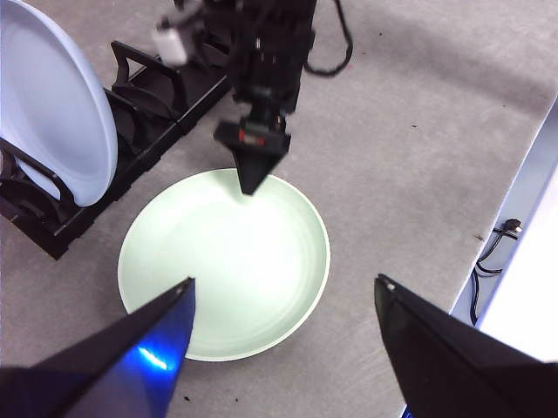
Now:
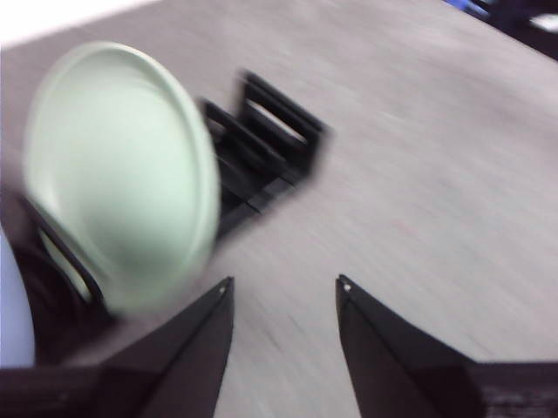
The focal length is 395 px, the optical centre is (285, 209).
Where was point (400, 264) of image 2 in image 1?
[360, 94]
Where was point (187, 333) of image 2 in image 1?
on the gripper
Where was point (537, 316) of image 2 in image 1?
[470, 108]
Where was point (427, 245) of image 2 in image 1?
[380, 79]
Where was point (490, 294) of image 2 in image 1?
[432, 101]
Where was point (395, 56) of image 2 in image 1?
out of view
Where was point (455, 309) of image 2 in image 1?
[405, 114]
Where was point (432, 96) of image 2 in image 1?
out of view
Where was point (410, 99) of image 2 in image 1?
out of view
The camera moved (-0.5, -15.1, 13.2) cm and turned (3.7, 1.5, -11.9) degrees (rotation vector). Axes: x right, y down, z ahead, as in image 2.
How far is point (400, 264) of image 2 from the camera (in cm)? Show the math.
Match in image 1: (360, 94)
Lens distortion: small
Corrected for the turn = (360, 94) rotated by (-3.7, -1.5, 11.9) degrees = (367, 138)
Disparity in y = 138 - 264 = -126 px
Pixels from centre = 138 - 209 = -71 px
Depth = (focal length * move down - pixels from centre * move ahead) / disparity = (395 * (-15.1) - (-71) * 13.2) / (-126) = (-5964.5 - (-937.2)) / (-126) = -5027.3 / (-126) = 39.9 cm
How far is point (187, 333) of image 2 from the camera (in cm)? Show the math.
Match in image 1: it moves with the camera, so can't triangulate
Estimated depth ~ 9.2 cm
